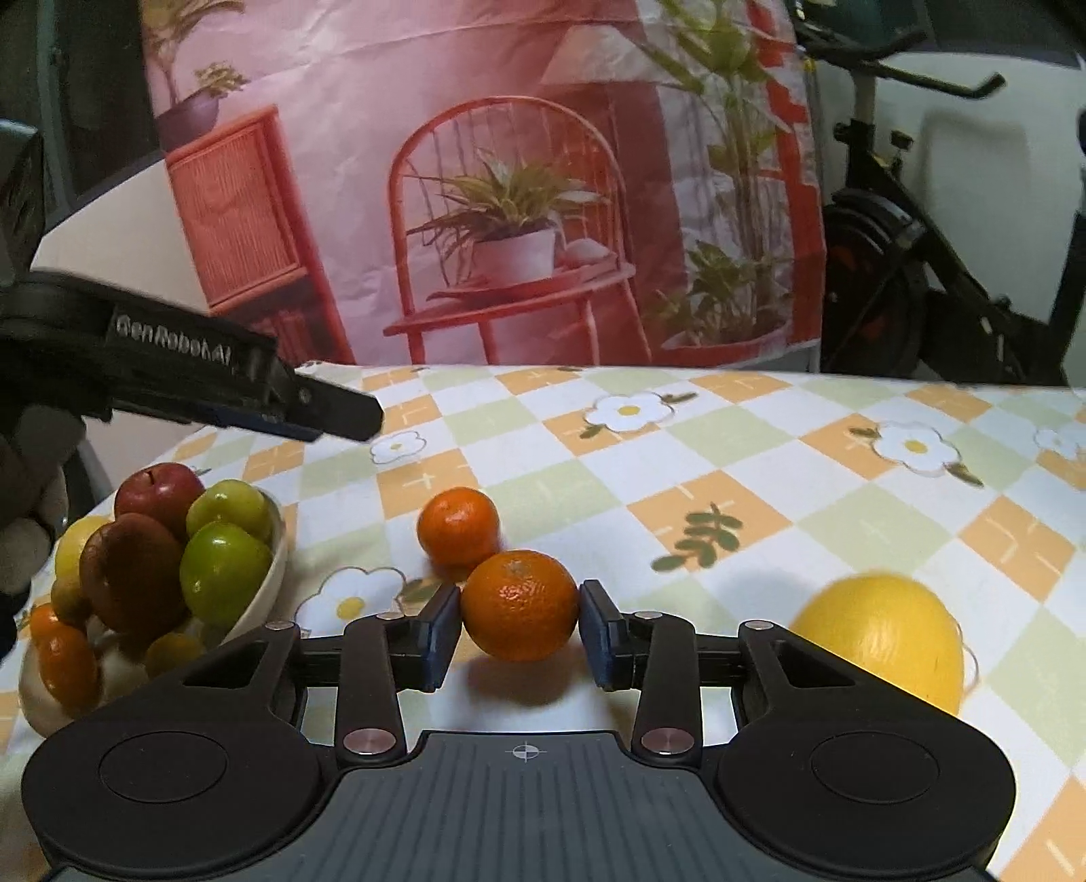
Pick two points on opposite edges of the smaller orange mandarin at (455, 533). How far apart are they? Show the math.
Physical size ≈ 3.6 cm
Endpoints: (424, 551), (497, 511)
Size in the image = √((497 - 424)² + (551 - 511)²) = 83 px
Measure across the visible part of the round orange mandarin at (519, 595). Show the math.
Physical size ≈ 3.3 cm
Endpoints: (519, 549), (519, 662)
Size in the image = 662 - 549 = 113 px
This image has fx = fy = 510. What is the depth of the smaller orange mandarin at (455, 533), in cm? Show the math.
Distance from the camera = focal length × physical size / size in the image = 510 × 3.6 / 83 = 22.1 cm
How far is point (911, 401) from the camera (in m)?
0.256
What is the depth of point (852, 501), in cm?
19.8
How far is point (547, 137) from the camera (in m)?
0.713
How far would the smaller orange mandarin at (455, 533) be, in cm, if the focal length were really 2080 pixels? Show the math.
Distance from the camera = focal length × physical size / size in the image = 2080 × 3.6 / 83 = 90.2 cm
